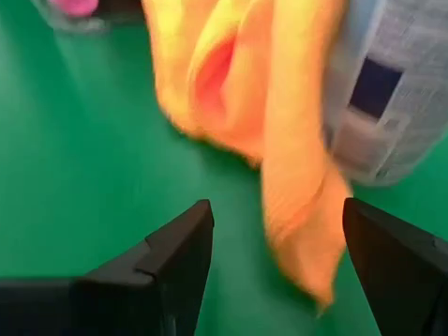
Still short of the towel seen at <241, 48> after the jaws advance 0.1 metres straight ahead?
No
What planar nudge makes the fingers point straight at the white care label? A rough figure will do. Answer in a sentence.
Correction is 0.05 metres right and 0.06 metres up.
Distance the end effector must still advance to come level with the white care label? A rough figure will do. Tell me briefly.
Approximately 0.01 metres.
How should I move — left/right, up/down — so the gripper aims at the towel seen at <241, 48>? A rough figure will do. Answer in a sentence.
Shift it 0.01 metres left and 0.06 metres up.
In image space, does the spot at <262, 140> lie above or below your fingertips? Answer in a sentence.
In the frame, the spot at <262, 140> is above the fingertips.
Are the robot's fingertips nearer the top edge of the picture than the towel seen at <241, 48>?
No.
